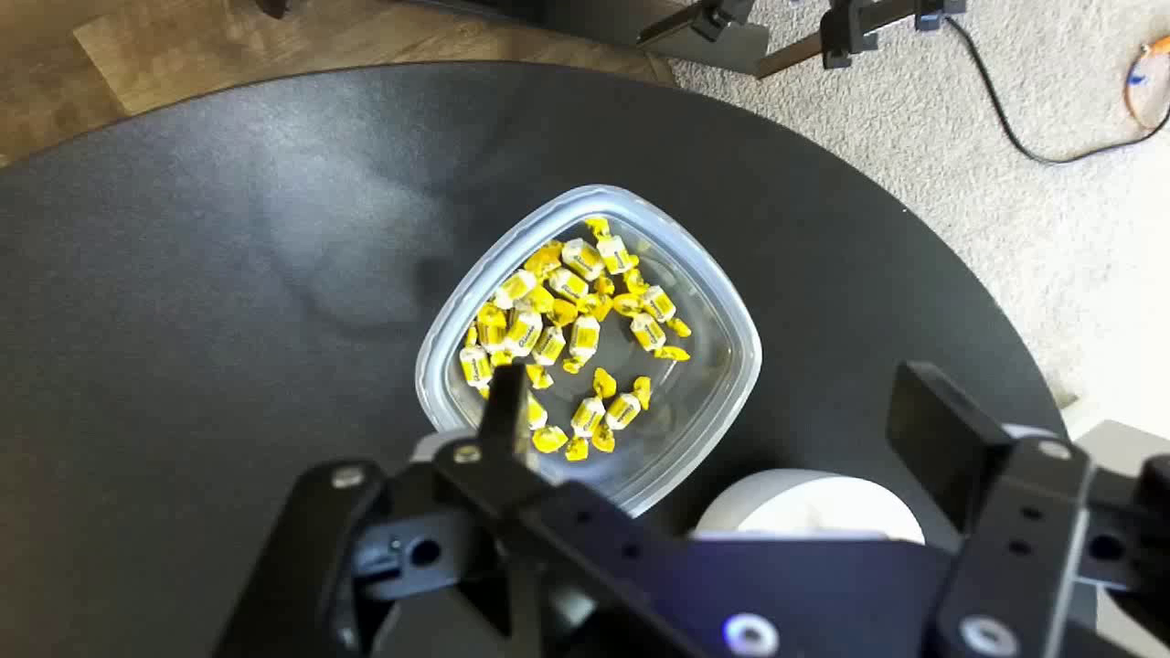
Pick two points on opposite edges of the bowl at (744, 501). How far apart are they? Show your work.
True span ≈ 12.3 cm
Edges: (711, 503), (908, 506)
Span in the image = √((908 − 711)² + (506 − 503)²) = 197 px
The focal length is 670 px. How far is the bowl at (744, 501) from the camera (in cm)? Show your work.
Distance = focal length × true span ÷ span in the image = 670 × 12.3 ÷ 197 = 41.8 cm
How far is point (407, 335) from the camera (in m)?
0.410
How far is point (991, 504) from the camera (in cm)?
9.6
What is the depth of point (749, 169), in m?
0.427
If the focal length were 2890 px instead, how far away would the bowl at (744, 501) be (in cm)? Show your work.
Distance = focal length × true span ÷ span in the image = 2890 × 12.3 ÷ 197 = 180.4 cm
